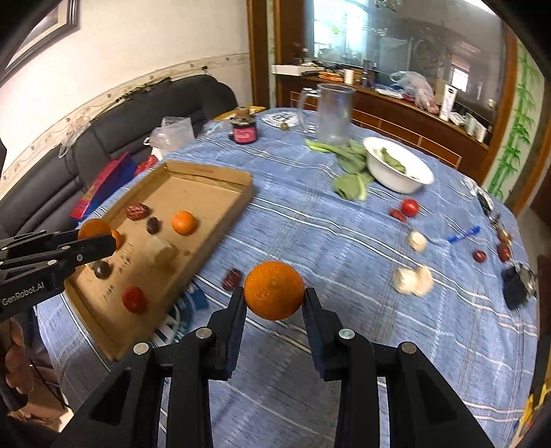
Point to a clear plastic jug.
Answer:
(333,113)

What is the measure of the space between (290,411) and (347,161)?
41.6 centimetres

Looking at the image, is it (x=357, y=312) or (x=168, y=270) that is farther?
(x=168, y=270)

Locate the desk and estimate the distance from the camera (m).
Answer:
(344, 248), 0.262 m

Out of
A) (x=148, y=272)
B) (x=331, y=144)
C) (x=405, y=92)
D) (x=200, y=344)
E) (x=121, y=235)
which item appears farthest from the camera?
(x=405, y=92)

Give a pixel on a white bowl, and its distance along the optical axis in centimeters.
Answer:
(396,172), 29.5 centimeters

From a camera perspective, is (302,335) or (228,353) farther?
(302,335)

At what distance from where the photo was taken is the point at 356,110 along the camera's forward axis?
79.6 centimetres

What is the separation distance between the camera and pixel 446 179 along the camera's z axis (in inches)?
14.76

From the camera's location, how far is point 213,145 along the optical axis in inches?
17.92

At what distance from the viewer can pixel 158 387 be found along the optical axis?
0.056 metres

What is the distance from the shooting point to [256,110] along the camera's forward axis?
1169mm

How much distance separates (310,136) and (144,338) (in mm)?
527

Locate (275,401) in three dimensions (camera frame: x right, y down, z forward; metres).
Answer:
(0.003, 0.151, 0.152)

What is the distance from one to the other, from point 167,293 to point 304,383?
0.163 metres

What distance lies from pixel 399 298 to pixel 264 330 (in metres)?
0.163

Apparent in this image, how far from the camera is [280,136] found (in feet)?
1.586

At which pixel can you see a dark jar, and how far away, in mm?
[244,132], 441 mm

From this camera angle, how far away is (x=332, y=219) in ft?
0.971

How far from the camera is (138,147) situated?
2.953 ft

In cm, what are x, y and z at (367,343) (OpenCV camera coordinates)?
(3.8, 4.1, 7.0)
